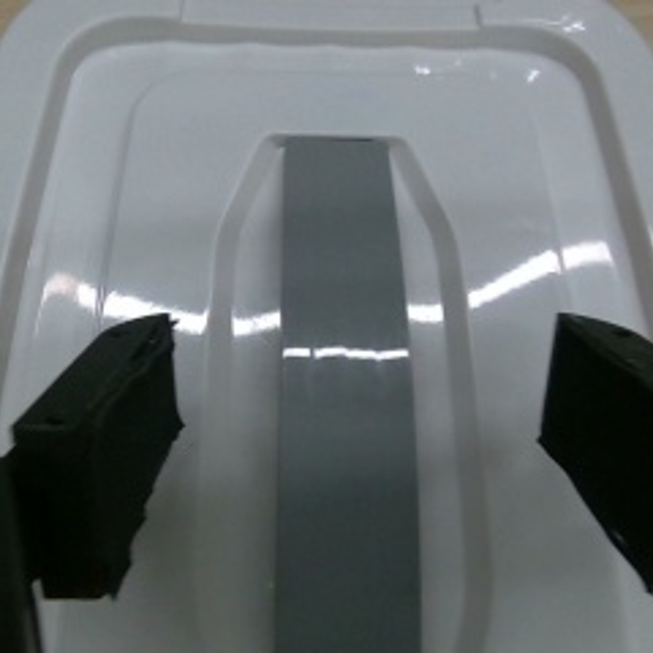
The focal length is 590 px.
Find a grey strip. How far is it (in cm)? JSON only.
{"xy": [346, 466], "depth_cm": 11.1}
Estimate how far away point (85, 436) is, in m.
0.07
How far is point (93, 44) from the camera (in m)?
0.16
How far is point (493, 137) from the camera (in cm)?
15.3
